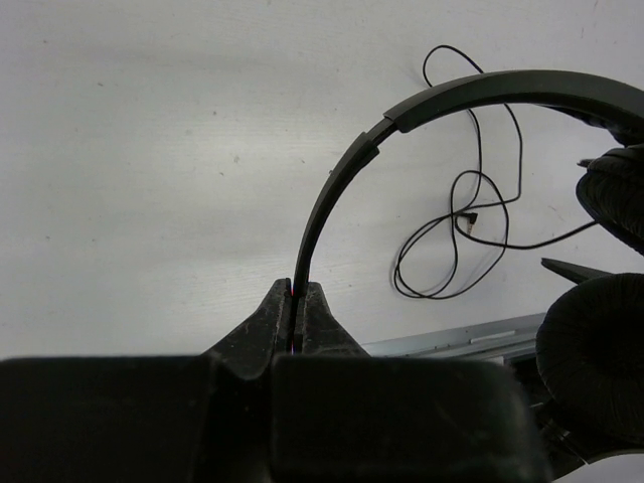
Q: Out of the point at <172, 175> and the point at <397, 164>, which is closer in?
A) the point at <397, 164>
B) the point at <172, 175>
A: B
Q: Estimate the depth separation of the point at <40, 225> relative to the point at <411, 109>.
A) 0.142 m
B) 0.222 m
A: B
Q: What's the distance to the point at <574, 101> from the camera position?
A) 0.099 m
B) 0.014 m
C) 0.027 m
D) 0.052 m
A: A
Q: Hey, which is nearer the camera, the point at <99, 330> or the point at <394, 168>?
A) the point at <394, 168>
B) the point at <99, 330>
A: B
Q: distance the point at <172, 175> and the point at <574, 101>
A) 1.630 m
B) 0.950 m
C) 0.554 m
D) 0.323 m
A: D
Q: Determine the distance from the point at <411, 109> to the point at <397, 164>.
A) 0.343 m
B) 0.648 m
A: A
